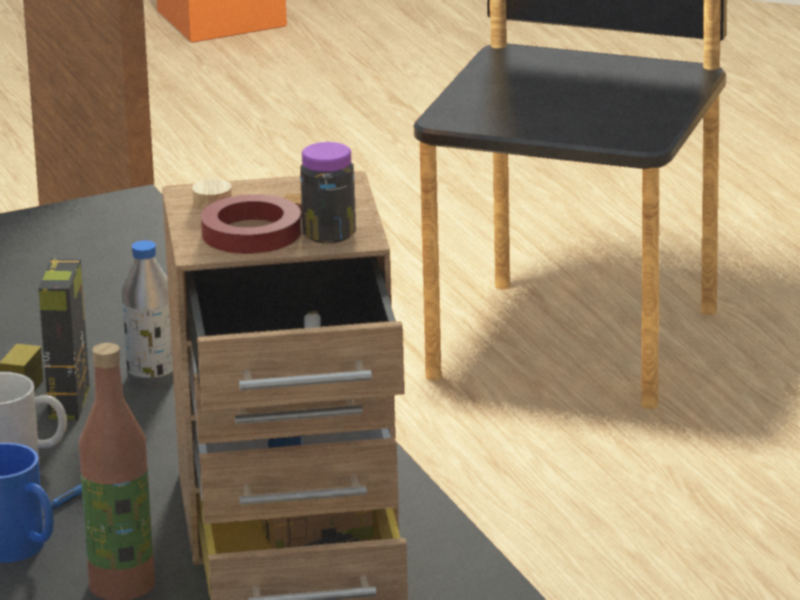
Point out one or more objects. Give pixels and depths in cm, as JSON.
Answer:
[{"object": "bottle", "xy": [115, 488], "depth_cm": 396.5}, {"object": "jar", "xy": [327, 192], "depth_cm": 394.6}]

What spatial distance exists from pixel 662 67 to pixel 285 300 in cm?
207.7

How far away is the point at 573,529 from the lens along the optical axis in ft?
17.944

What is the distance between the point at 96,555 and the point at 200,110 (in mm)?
3158

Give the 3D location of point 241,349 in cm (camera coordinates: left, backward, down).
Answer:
(17.0, -378.6, 5.3)

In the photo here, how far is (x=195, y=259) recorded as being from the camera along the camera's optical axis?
394.9cm

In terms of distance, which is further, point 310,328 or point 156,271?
point 156,271

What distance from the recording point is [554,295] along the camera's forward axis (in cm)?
625.1

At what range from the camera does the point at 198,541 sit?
4133 millimetres

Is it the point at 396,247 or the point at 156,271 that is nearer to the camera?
the point at 156,271

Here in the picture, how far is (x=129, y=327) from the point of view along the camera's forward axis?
176.91 inches

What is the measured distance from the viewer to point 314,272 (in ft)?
13.174

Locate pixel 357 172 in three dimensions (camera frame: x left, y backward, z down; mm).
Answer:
(50, -4164, -151)

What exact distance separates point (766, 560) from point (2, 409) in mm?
1539

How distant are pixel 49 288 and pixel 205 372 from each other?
0.625m

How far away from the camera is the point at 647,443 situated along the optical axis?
5.725 meters

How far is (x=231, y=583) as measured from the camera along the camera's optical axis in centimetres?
393.5

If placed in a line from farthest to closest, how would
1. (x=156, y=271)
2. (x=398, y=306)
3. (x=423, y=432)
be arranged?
(x=398, y=306), (x=423, y=432), (x=156, y=271)
